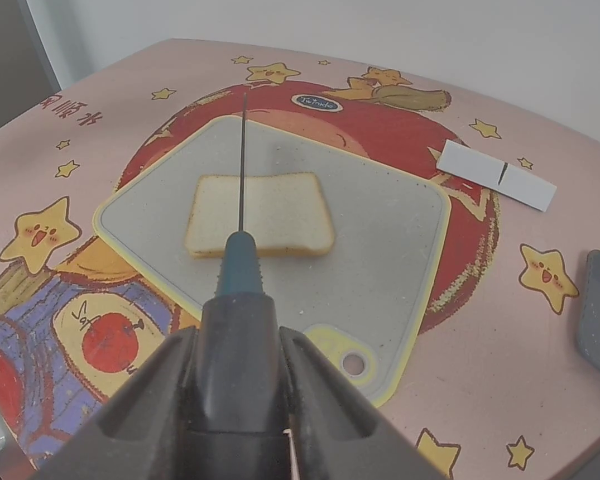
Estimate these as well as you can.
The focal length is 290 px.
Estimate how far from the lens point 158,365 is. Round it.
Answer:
7 centimetres
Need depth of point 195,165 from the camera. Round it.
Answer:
24 centimetres
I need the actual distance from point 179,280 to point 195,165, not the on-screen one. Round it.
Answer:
12 centimetres
